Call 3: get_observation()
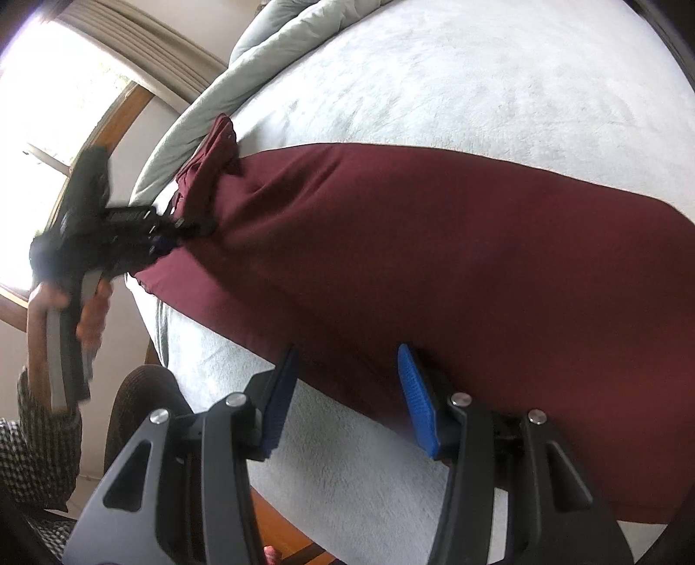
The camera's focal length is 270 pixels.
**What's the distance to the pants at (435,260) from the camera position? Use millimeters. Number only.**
143

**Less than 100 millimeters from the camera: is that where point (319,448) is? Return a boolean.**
False

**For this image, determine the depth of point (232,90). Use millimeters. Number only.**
555

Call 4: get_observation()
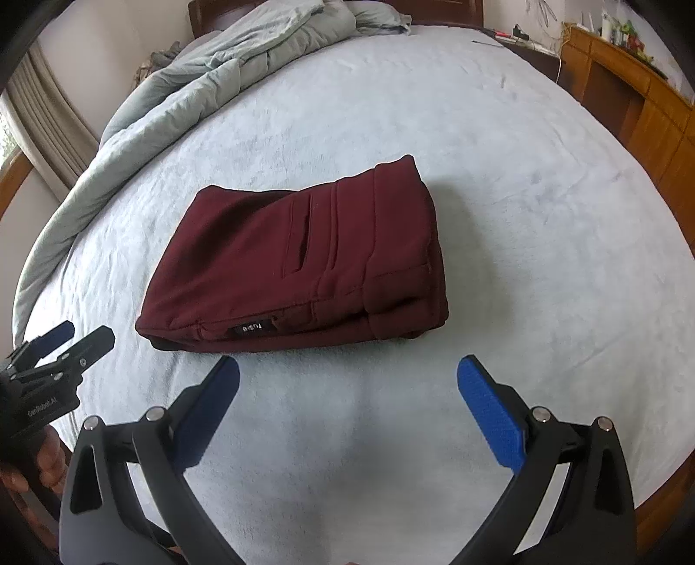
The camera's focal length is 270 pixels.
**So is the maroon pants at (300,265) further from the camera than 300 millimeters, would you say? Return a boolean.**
False

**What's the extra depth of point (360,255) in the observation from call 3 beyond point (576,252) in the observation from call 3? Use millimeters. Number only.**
67

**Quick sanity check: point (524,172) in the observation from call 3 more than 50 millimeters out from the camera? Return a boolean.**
True

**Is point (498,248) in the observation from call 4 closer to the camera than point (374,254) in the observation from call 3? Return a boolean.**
False

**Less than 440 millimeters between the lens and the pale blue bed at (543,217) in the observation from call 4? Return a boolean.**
True

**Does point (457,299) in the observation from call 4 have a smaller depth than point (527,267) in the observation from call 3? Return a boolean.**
False

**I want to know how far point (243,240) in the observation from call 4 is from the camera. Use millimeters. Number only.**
249

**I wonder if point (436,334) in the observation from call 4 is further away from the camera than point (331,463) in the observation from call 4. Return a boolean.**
True

